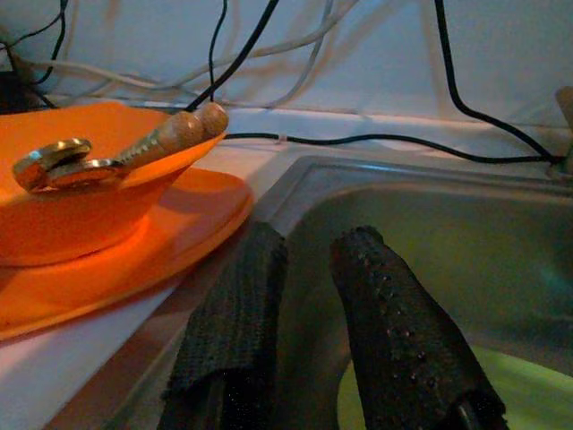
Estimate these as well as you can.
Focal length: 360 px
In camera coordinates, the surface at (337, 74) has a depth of 15 in.
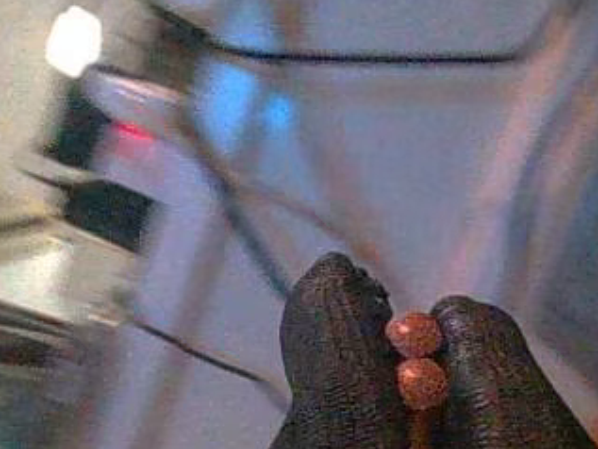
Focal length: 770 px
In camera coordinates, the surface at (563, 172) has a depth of 18 in.
